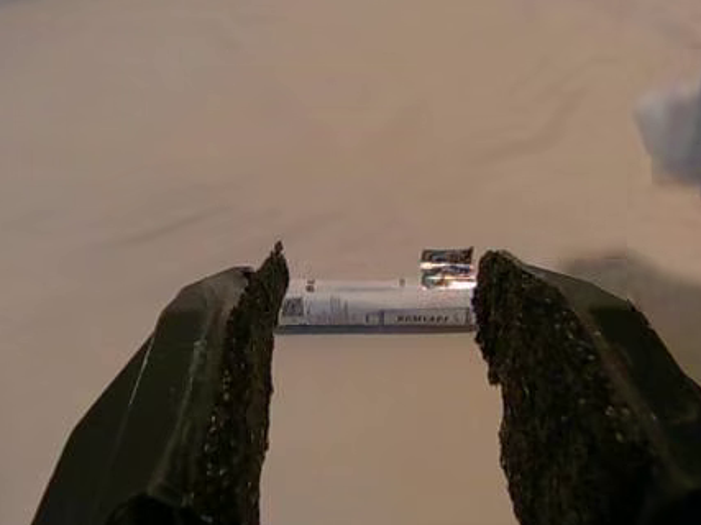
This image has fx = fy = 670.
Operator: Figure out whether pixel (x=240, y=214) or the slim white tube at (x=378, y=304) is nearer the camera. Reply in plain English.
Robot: Should be the slim white tube at (x=378, y=304).
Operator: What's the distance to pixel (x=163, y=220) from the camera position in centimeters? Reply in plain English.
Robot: Maybe 37.7 cm.
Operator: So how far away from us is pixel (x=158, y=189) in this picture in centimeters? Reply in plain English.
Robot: Approximately 40.5 cm.
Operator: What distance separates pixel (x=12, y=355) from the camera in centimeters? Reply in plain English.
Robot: 30.3 cm, roughly.
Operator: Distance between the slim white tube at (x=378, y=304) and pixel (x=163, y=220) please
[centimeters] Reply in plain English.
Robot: Roughly 14.9 cm in a straight line.
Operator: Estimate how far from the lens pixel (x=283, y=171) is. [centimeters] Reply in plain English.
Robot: Somewhere near 40.8 cm.
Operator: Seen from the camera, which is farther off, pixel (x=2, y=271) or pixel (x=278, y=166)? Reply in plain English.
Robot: Pixel (x=278, y=166) is farther.
